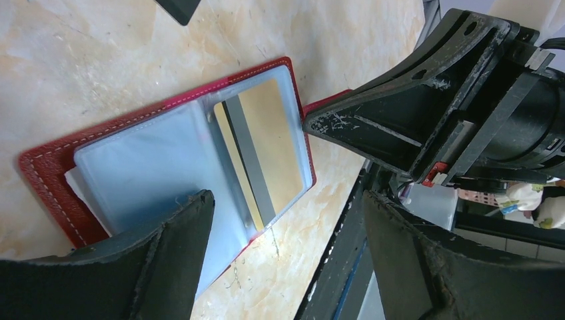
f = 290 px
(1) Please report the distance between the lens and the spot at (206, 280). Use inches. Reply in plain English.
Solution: The spot at (206, 280) has a depth from the camera of 6.4in.
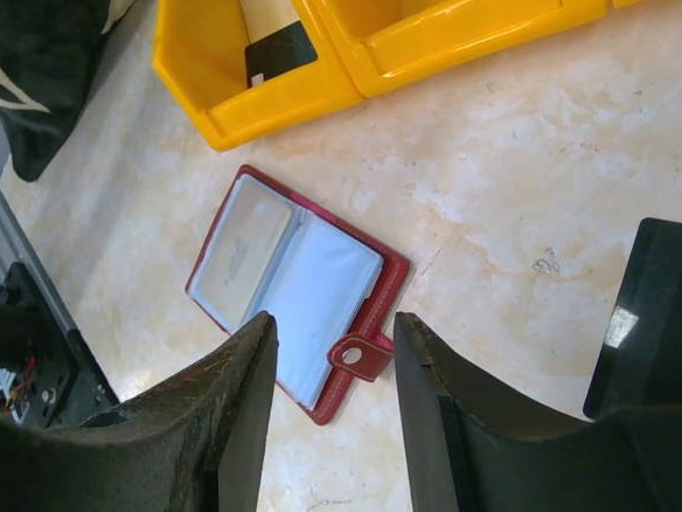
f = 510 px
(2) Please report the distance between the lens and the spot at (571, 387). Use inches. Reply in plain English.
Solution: The spot at (571, 387) has a depth from the camera of 8.2in.
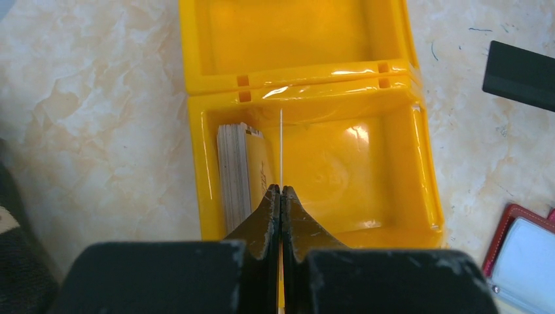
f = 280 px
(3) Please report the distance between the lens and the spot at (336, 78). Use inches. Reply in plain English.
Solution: The spot at (336, 78) has a depth from the camera of 7.1in.
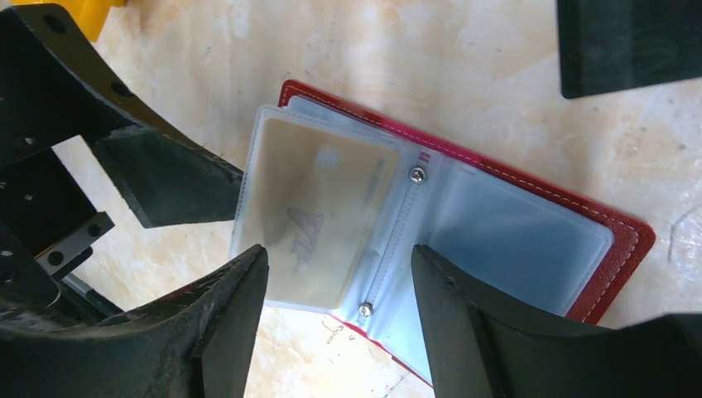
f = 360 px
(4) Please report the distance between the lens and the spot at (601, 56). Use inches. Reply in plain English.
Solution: The spot at (601, 56) has a depth from the camera of 4.3in.
